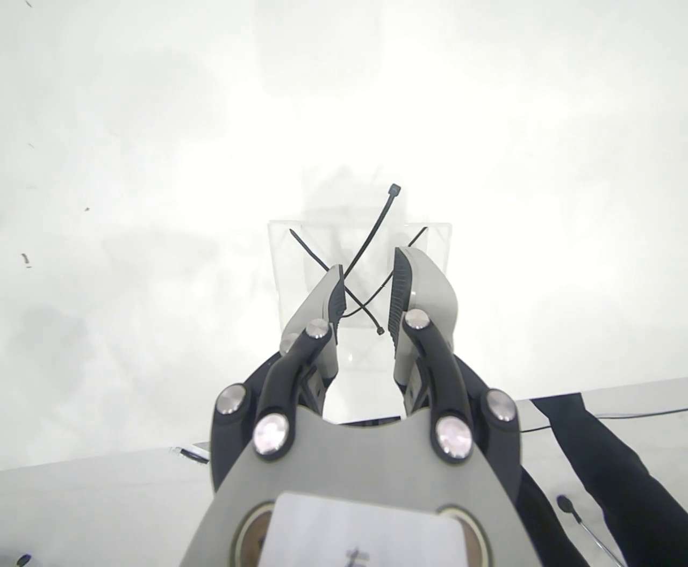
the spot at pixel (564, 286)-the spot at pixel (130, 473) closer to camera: the spot at pixel (564, 286)
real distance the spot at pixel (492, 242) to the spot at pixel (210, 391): 266 millimeters
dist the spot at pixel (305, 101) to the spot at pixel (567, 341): 240 millimeters
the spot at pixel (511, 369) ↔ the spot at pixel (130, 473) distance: 2137 millimeters
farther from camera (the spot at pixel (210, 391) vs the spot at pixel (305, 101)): the spot at pixel (210, 391)
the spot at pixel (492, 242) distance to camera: 157 millimeters
